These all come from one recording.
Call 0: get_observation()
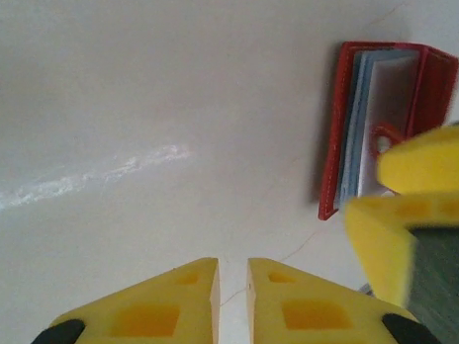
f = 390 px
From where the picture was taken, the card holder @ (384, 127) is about 22.7 cm away.
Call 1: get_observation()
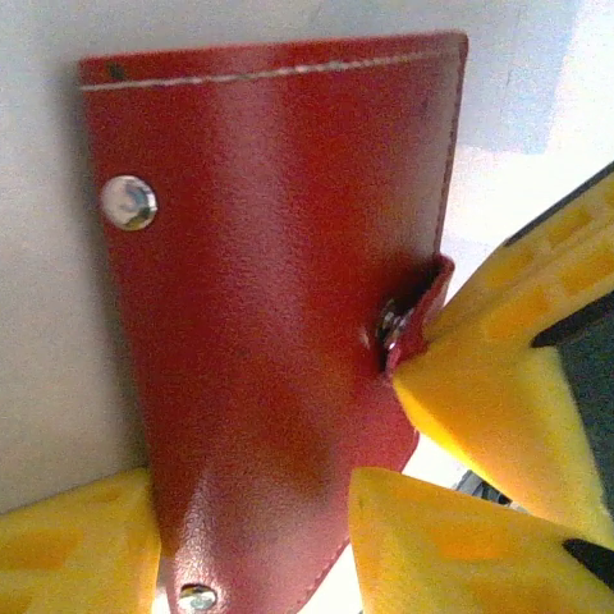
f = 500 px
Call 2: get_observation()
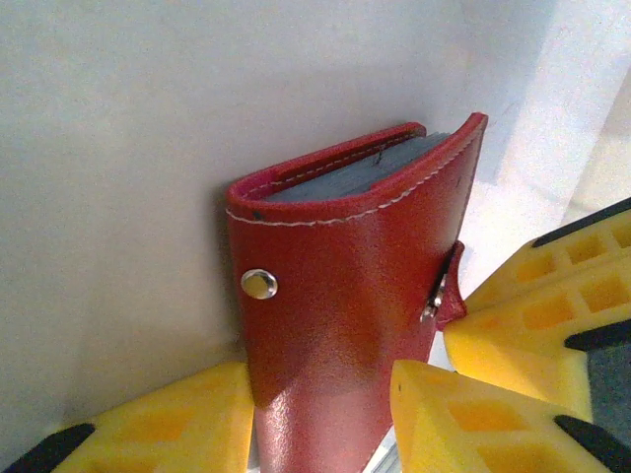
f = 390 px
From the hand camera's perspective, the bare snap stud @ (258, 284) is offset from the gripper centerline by 3.5 cm up.
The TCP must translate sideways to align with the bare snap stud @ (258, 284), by 1.1 cm to the left.
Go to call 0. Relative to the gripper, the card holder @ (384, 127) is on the right.
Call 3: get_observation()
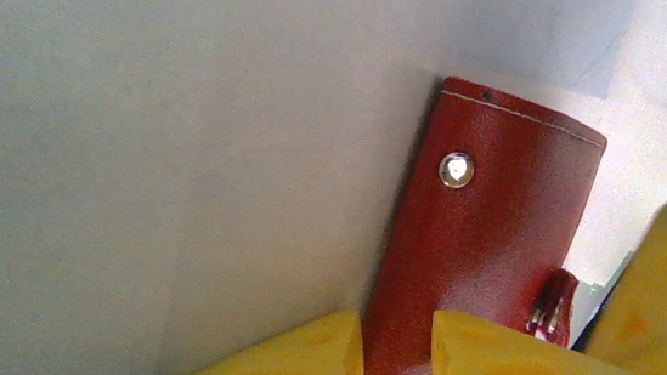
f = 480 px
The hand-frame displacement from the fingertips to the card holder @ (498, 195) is 1.9 cm to the right, 2.5 cm up and 1.1 cm forward.
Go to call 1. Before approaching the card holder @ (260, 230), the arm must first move 0.0 cm to the right and 5.2 cm up.
